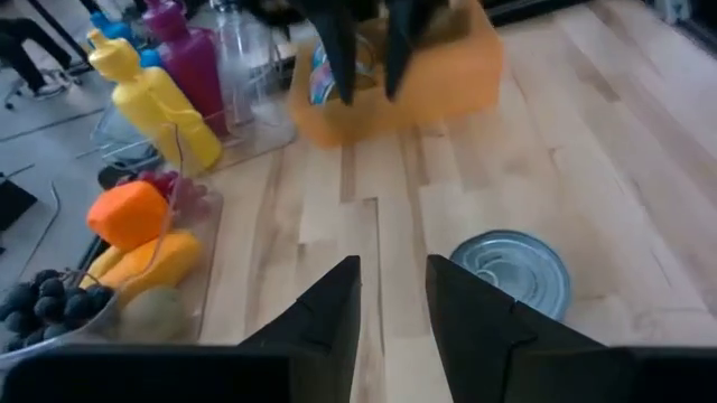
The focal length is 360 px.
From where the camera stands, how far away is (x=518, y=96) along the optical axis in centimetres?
42.2

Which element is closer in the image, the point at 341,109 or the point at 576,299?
the point at 576,299

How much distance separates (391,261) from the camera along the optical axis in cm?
33.3

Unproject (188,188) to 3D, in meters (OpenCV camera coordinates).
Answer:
(-0.201, -0.019, 0.420)

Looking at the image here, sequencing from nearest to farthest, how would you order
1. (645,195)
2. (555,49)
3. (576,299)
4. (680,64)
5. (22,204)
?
(576,299)
(645,195)
(680,64)
(555,49)
(22,204)

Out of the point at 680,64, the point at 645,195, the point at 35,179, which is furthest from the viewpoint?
the point at 35,179

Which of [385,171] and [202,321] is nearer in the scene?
[202,321]

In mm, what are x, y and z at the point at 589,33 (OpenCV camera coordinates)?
(290, -219, 456)

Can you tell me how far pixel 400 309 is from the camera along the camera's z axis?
30.1cm

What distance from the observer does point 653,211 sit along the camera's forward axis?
28.7 centimetres

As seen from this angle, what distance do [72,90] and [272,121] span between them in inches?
183.91

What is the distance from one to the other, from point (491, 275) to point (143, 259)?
32.8 cm

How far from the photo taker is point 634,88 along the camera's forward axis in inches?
14.76

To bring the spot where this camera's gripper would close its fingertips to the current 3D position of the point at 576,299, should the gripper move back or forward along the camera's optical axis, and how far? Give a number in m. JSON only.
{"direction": "forward", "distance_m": 0.154}

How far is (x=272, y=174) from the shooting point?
46.8 cm

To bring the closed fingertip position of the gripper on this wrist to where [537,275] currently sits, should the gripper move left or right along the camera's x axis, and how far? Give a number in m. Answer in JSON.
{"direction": "right", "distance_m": 0.112}

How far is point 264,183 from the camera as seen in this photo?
0.461m

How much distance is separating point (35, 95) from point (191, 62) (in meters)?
5.096

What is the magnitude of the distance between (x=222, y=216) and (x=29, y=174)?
3467 mm

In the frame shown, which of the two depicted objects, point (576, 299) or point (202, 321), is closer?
point (576, 299)

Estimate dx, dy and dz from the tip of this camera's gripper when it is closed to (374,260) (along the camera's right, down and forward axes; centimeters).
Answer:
(0.2, 3.2, 22.9)

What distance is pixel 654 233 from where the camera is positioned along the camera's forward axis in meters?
0.276

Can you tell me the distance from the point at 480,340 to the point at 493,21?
571 mm

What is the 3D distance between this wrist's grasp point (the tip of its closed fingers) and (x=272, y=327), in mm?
53

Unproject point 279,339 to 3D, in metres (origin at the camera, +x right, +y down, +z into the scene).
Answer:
(-0.013, 0.022, 0.059)

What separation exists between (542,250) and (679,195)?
0.442 ft

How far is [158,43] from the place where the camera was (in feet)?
1.563
